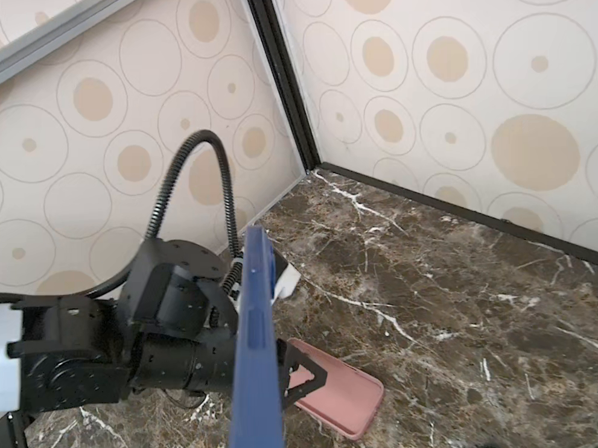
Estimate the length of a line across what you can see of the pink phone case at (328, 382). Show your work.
Physical span ~ 7.4 cm
Edge pixels: (312, 415), (340, 360)
Apparent span = sqrt((340 - 312)**2 + (415 - 360)**2) = 62 px
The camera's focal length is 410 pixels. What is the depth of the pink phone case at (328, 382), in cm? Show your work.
Distance = focal length * physical span / apparent span = 410 * 7.4 / 62 = 48.9 cm
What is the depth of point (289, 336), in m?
0.591
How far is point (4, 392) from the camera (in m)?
0.276
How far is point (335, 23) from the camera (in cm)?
63.0
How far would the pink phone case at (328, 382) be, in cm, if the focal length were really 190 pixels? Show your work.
Distance = focal length * physical span / apparent span = 190 * 7.4 / 62 = 22.7 cm
